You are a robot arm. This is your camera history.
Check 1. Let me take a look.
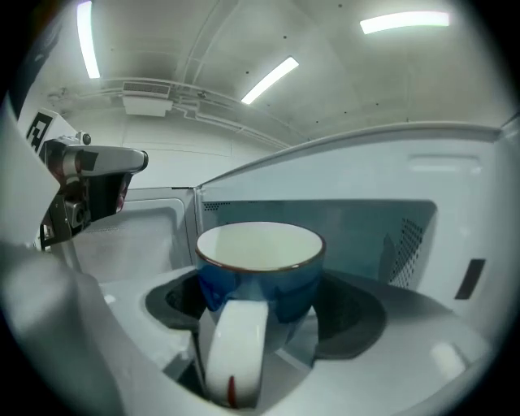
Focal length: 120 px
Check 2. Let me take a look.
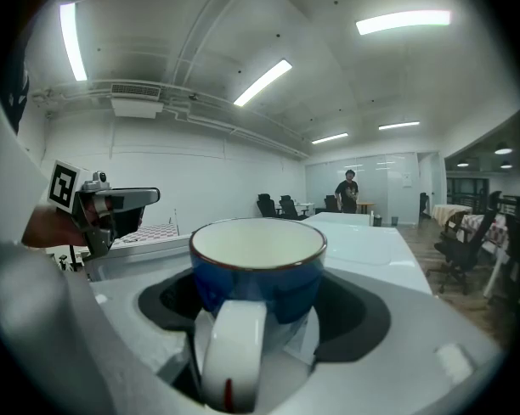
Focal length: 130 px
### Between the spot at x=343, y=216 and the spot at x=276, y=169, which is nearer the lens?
the spot at x=343, y=216

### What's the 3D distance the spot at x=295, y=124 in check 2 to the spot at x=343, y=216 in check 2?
14.1 feet

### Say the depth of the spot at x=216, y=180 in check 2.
10.8 feet

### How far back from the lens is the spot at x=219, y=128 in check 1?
10.0 feet

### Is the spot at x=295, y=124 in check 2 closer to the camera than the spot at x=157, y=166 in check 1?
no

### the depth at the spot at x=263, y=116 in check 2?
9.1 feet

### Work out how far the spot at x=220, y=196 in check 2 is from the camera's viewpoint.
11.1 feet

